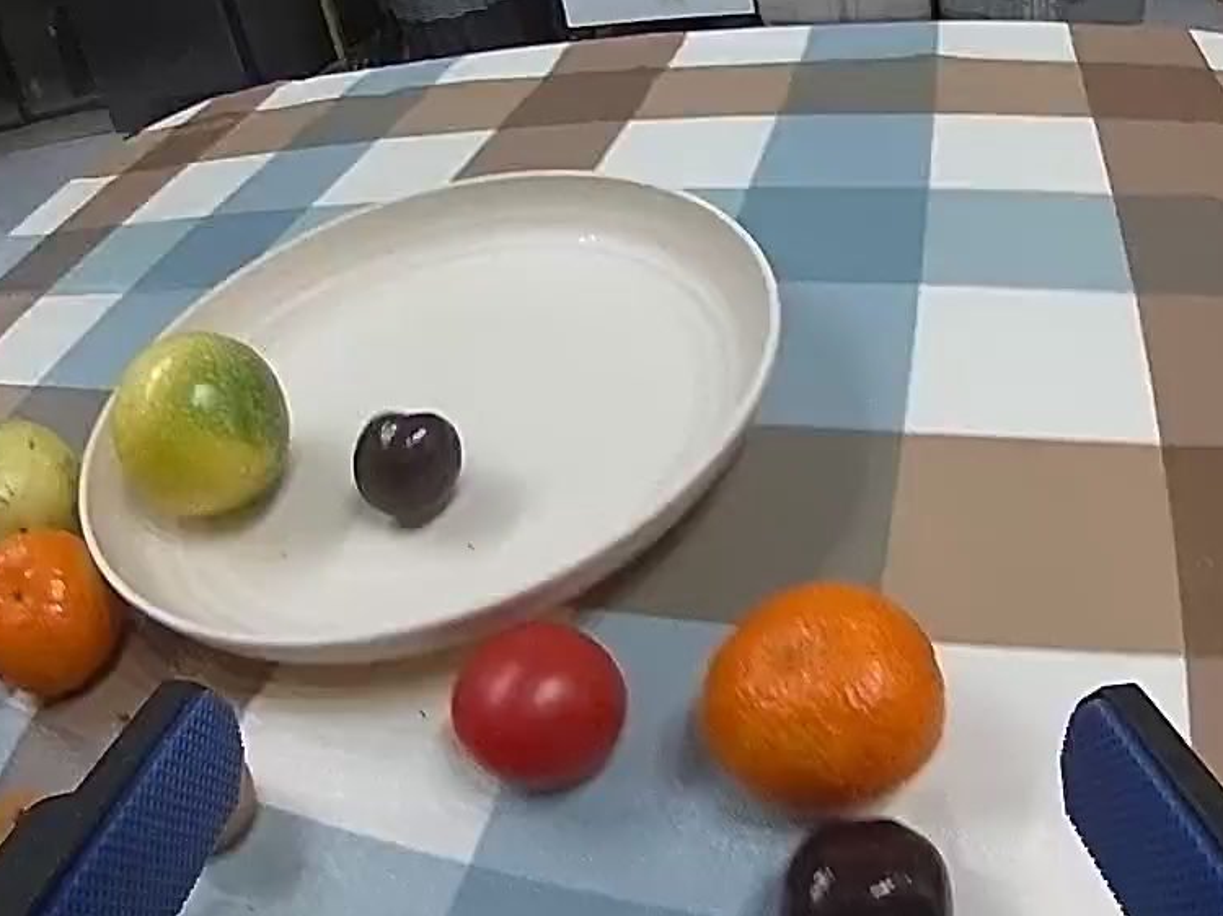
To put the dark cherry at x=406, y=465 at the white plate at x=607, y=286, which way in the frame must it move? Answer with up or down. up
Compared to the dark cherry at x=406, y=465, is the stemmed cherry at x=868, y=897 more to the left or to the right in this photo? right
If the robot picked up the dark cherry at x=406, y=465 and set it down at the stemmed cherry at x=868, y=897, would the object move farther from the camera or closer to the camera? closer
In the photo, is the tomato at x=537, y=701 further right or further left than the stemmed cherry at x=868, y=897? left
